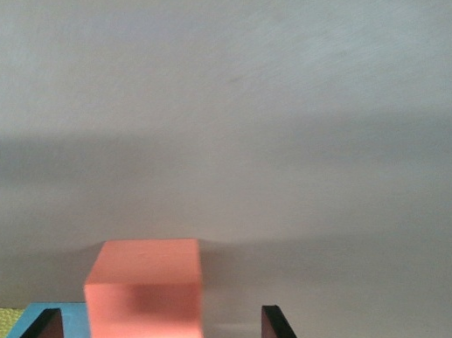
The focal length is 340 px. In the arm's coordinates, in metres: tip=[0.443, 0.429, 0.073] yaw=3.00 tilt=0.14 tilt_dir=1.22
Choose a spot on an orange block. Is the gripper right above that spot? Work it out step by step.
Orange block: at (143, 283)
Going straight down, the gripper lands at: (165, 292)
Gap right in the image ≈ -0.012 m
Gap up in the image ≈ 0.004 m
Image right, in the arm's axes = (cos(yaw), sin(yaw)) = (cos(3.00), sin(3.00)) = (-0.990, 0.141)
Image up, in the arm's axes = (-sin(yaw), cos(yaw)) = (-0.141, -0.990)
Move = gap right × image right + gap up × image up = -0.012 × (-0.990, 0.141) + 0.004 × (-0.141, -0.990) = (0.011, -0.006) m
Target = tip + move = (0.443, 0.429) + (0.011, -0.006) = (0.454, 0.423) m
Distance to move = √(0.011² + (-0.006)²) = 0.013 m
Lined up (within 0.02 m)? 0.013 < 0.02, so yes
